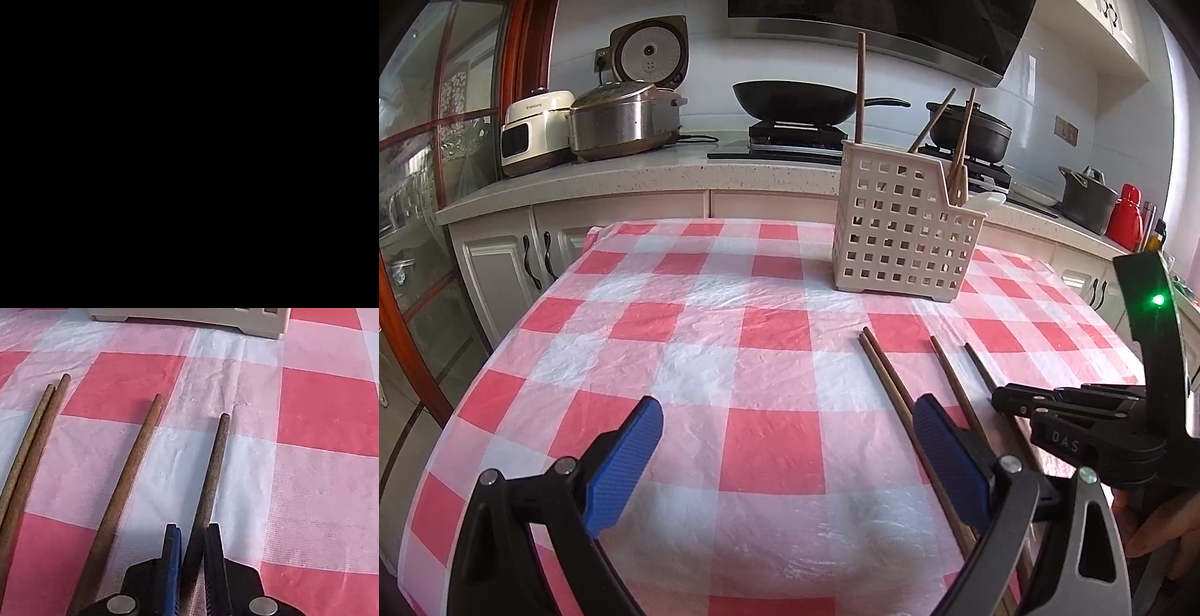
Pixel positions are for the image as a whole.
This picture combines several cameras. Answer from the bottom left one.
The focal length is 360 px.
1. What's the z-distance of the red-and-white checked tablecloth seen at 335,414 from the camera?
16.9 cm from the camera.
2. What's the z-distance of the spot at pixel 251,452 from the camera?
15.8 cm from the camera.
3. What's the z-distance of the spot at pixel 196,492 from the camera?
14.7 cm from the camera.
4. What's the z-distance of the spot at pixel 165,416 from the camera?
17.4 cm from the camera.
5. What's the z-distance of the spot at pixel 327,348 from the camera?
20.2 cm from the camera.
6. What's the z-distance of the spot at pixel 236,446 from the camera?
16.0 cm from the camera.
